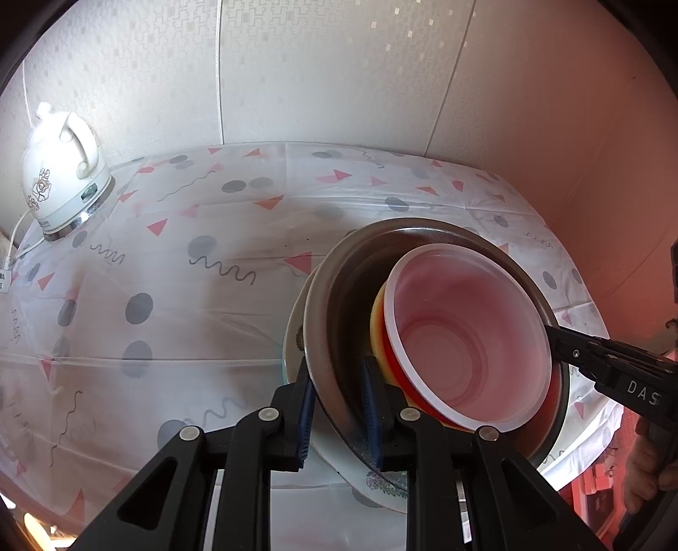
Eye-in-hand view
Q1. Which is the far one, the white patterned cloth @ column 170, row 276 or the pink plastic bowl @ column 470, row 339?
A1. the white patterned cloth

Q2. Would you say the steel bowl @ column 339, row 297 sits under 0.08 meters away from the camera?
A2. no

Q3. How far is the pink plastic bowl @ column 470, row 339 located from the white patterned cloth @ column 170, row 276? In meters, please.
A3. 0.254 meters

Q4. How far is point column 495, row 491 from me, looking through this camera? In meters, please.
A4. 0.043 meters

